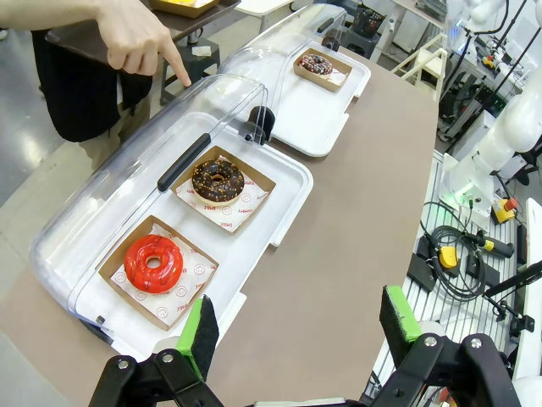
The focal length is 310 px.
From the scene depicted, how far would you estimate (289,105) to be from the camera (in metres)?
0.704

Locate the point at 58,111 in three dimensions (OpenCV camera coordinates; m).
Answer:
(-0.559, -0.254, 0.651)

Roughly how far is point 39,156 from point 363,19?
235.0 cm

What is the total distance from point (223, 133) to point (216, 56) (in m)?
1.249

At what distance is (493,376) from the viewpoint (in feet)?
0.211

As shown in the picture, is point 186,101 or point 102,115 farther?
point 102,115

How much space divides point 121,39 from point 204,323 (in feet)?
1.142

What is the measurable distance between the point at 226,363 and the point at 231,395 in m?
0.051

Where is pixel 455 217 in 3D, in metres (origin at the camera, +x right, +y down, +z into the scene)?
(0.578, 0.031, 0.839)

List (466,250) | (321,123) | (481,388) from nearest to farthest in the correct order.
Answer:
(481,388), (321,123), (466,250)

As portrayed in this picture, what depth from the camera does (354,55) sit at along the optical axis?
91.6 centimetres

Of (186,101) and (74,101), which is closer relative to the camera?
(186,101)

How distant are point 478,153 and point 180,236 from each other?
33.36 inches

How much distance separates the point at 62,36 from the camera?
434 millimetres

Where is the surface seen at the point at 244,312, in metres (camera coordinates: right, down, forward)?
(-0.040, 0.164, 0.461)

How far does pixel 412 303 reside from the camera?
67.6cm

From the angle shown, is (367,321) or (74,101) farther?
(74,101)

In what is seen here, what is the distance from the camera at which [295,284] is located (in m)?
0.500

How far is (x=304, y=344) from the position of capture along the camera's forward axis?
1.487 ft

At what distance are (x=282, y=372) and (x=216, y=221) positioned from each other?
10.65 inches

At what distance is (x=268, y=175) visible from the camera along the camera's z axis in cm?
58.9

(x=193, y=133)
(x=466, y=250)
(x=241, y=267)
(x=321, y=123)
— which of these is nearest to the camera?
(x=193, y=133)

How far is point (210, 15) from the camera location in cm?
56.5
